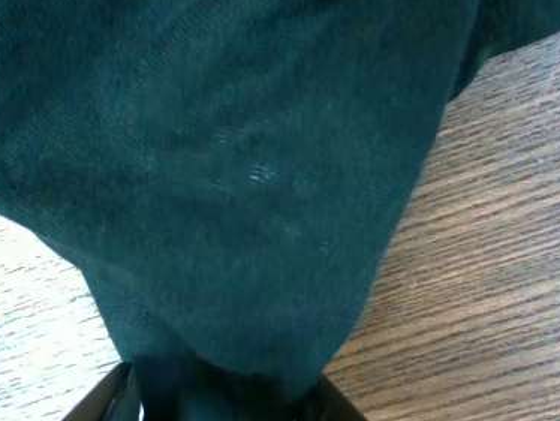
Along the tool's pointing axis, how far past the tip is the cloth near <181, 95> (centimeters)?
0.6cm
